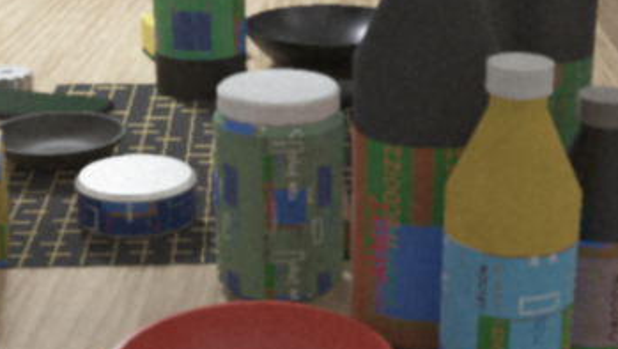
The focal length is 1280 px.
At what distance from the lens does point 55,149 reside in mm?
1061

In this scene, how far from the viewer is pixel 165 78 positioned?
1209 millimetres

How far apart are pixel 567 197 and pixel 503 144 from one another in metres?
0.039

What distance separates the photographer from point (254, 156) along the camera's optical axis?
29.94 inches

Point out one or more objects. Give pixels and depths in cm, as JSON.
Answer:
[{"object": "bowl", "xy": [312, 31], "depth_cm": 137.5}]

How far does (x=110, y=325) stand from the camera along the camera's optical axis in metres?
0.776

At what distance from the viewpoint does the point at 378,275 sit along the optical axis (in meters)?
0.655

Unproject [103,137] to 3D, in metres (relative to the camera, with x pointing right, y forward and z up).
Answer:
(-0.169, 1.069, 0.031)

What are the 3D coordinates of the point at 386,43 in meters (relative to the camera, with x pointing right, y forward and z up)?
(0.038, 0.618, 0.064)

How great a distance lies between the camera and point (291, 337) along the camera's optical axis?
26.82 inches

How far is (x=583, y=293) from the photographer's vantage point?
0.642 metres

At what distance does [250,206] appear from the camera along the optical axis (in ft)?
2.535
